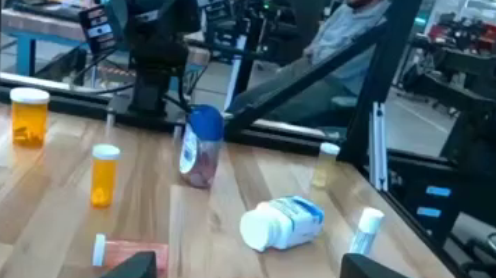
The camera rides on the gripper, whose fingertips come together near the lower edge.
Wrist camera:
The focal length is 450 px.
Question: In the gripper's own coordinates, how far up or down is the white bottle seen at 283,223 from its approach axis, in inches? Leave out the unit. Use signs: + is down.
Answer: 4.9

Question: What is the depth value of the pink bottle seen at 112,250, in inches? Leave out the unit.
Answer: 16.0

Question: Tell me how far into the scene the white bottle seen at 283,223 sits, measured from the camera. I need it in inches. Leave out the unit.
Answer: 17.9

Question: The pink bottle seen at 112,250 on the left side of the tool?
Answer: yep

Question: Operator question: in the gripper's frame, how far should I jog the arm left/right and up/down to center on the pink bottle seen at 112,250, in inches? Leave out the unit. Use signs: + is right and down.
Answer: -4.1, 5.1

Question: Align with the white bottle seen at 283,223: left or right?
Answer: right

